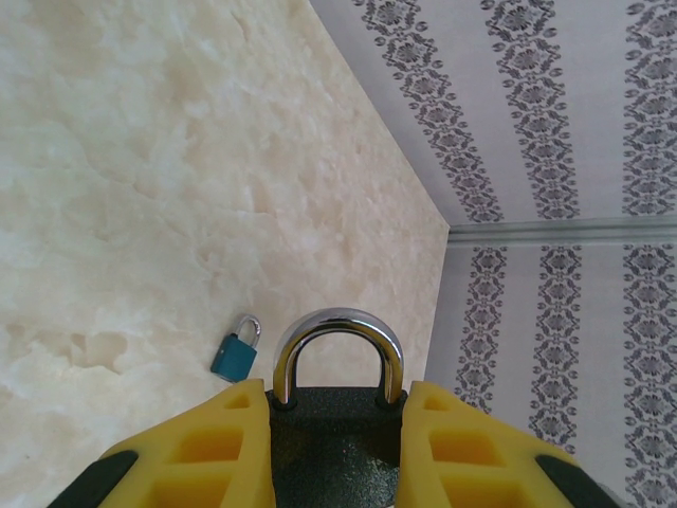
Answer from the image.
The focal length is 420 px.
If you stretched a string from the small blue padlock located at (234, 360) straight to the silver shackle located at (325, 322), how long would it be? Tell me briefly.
Best guess: 30.7 cm.
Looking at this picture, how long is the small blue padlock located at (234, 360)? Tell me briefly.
Estimated 6.2 cm.
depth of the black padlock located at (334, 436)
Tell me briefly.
Somewhere near 8.7 cm.
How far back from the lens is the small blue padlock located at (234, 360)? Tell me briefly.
Close to 36.6 cm.
